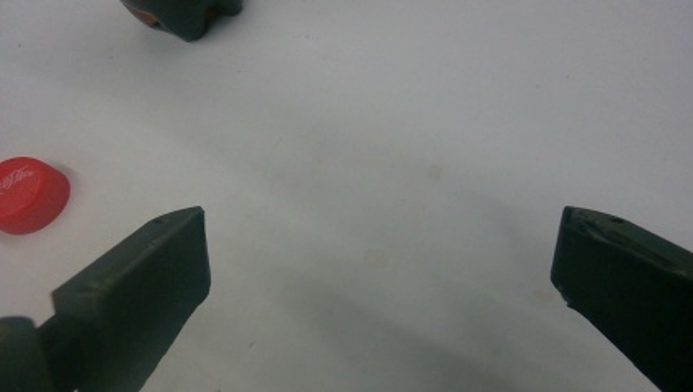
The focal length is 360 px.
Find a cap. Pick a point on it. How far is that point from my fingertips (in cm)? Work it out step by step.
Where the fingertips would meet: at (374, 216), depth ≈ 11.2 cm
Cap: at (28, 195), depth ≈ 13.5 cm
Ahead = object depth − fingertip depth = 13.5 − 11.2 = 2.3 cm
Right of the fingertips ≈ -13.0 cm
Down from the fingertips ≈ -0.7 cm
Distance = √(ahead² + right² + down²) = √(2.3² + (-13.0)² + (-0.7)²) = 13.2 cm
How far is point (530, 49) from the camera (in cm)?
16.3
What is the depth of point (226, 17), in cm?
18.7
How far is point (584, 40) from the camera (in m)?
0.164
